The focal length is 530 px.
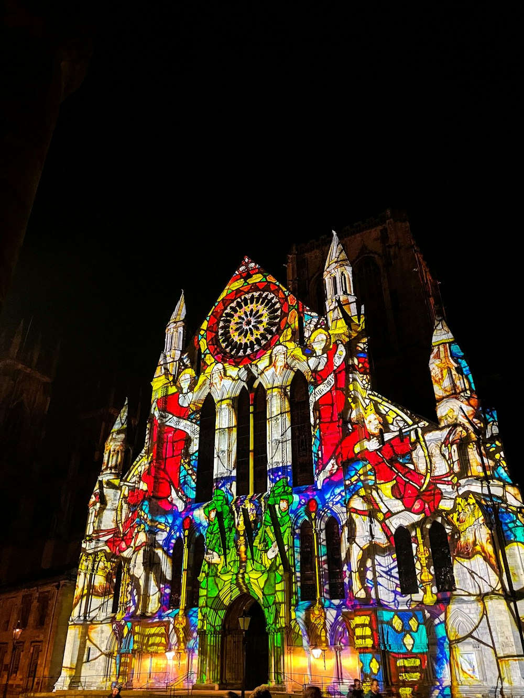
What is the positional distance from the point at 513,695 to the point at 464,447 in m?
7.13

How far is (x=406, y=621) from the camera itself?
16609 mm

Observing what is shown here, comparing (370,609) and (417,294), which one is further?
(417,294)

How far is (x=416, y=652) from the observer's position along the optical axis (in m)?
16.1

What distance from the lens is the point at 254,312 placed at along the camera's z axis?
26328 millimetres

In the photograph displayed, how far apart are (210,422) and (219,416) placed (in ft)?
2.90

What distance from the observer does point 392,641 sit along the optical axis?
16.5 metres

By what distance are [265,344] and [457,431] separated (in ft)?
32.2

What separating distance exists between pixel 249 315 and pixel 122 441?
9.00m

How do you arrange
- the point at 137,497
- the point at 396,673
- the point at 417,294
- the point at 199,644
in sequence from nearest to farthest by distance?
the point at 396,673
the point at 199,644
the point at 137,497
the point at 417,294

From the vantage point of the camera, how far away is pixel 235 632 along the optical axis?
773 inches

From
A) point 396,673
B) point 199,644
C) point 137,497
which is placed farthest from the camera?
point 137,497

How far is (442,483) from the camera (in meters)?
18.0

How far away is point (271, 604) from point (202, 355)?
1216 cm

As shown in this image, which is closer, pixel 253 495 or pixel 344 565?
pixel 344 565

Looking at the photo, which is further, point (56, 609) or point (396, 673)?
point (56, 609)

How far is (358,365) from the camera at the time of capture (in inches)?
867

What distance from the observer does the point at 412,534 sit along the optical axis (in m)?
17.8

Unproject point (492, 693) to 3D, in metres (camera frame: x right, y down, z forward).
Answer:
(6.45, 9.65, 14.80)

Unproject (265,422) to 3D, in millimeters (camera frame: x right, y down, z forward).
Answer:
(152, 3297, 23578)

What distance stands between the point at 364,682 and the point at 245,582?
5294 millimetres

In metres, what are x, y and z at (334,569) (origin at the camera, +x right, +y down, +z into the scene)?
(2.55, 7.81, 18.70)

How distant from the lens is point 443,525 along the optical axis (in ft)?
57.8
